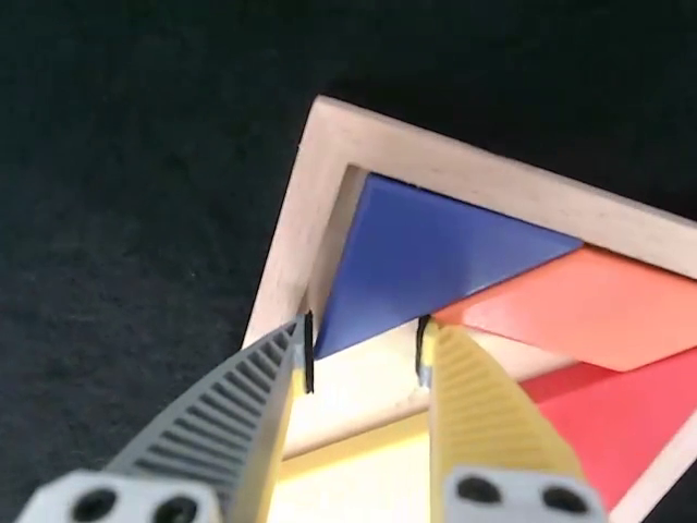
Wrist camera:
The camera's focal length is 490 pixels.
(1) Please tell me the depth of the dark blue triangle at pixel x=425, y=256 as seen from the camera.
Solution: 0.111 meters
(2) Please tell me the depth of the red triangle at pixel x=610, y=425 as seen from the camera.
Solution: 0.132 meters
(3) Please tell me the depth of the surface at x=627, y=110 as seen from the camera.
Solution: 0.100 meters
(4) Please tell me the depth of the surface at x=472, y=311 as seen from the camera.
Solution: 0.117 meters
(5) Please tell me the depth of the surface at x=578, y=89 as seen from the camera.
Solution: 0.098 meters
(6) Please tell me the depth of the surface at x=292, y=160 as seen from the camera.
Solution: 0.107 meters
